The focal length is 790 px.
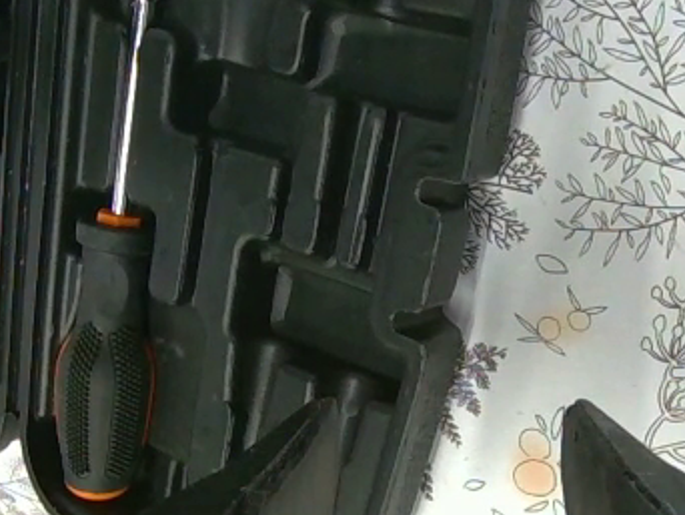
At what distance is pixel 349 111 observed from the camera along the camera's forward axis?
212 mm

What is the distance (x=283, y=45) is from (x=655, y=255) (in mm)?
117

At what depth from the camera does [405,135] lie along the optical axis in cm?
19.8

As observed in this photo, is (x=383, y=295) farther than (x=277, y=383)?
No

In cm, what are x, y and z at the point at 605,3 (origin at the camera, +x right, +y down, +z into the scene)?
(6.5, -6.3, 19.2)

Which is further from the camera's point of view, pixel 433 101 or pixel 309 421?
pixel 433 101

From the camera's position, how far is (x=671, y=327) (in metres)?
0.188

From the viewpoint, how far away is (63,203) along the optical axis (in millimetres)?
265

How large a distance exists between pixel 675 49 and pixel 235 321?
14.1cm

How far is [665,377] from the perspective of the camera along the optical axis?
0.623 feet

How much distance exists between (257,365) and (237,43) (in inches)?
3.69

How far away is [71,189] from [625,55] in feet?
0.574

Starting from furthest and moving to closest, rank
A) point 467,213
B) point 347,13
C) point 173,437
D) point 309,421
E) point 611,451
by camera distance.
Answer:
point 173,437 → point 347,13 → point 467,213 → point 309,421 → point 611,451

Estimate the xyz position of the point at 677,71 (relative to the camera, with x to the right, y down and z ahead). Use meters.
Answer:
(0.081, -0.045, 0.184)

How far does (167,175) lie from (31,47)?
0.200 feet

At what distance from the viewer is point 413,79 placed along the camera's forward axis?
0.213m

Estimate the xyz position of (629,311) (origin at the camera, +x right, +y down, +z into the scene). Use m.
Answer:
(0.074, 0.014, 0.194)

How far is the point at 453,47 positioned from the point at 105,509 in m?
0.191

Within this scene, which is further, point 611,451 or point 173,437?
point 173,437

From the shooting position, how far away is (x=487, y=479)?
0.221 m

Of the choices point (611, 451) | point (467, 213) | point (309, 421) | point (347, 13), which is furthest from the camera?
point (347, 13)

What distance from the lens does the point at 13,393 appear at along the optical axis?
0.287 m

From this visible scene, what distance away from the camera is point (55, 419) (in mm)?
283
